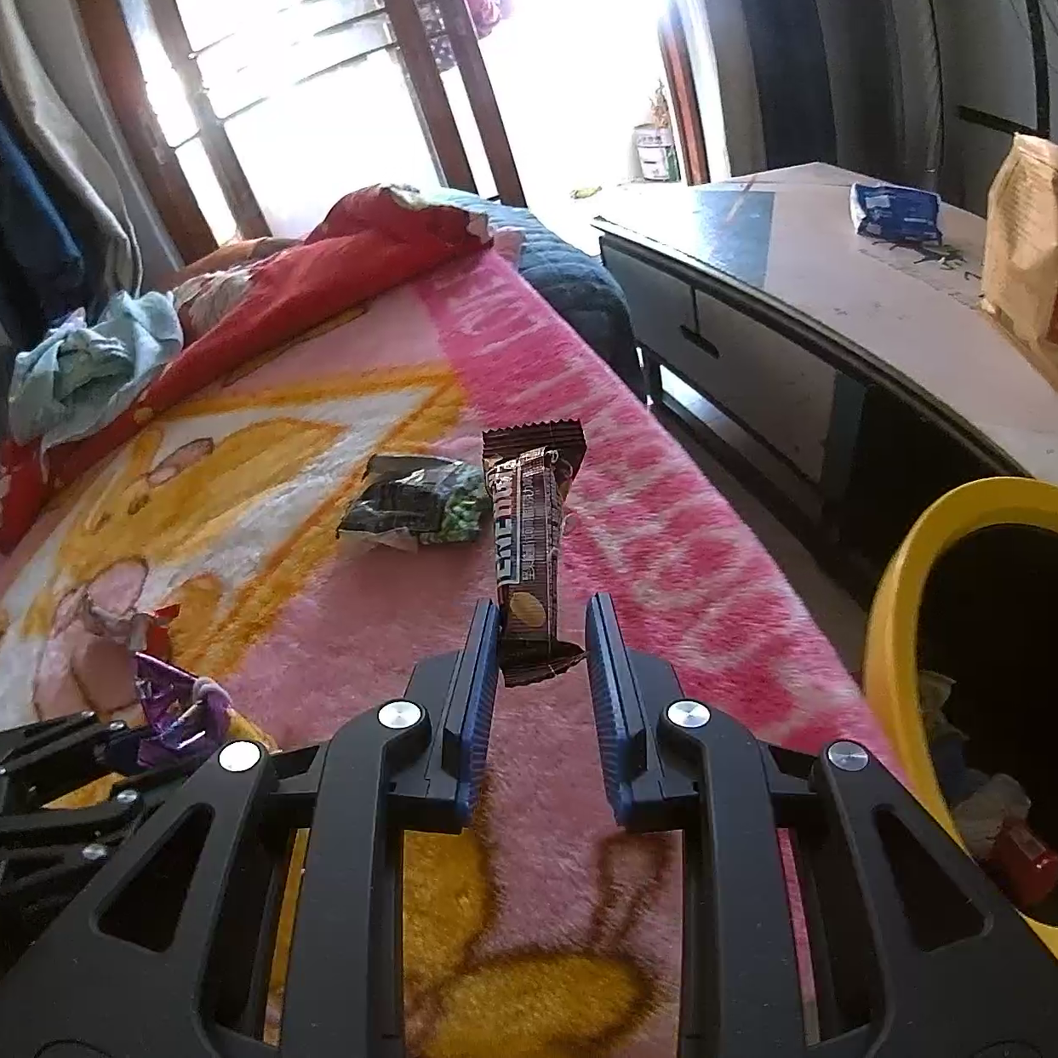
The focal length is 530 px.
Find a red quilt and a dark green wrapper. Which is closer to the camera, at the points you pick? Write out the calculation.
Red quilt: at (299, 293), depth ≈ 45.7 cm
Dark green wrapper: at (414, 506), depth ≈ 22.7 cm
Depths: 22.7 < 45.7
Closer to the camera: dark green wrapper
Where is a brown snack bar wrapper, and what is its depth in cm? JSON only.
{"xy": [533, 523], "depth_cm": 13.4}
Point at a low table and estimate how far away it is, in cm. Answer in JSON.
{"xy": [835, 293], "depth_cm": 54.8}
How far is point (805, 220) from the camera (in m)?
0.730
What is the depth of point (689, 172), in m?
1.639
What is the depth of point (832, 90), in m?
1.222
